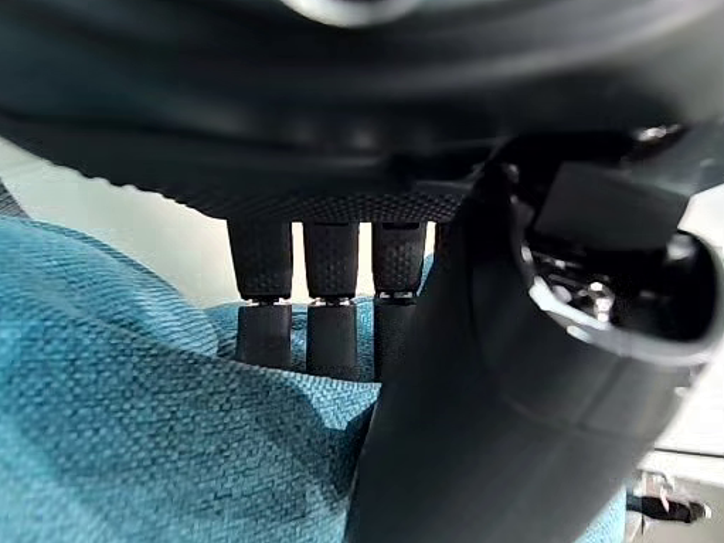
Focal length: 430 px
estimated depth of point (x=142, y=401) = 8.6 cm
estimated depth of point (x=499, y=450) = 6.8 cm
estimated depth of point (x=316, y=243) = 12.9 cm
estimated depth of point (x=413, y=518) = 8.1 cm
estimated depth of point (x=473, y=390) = 6.8 cm
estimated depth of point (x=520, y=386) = 6.2 cm
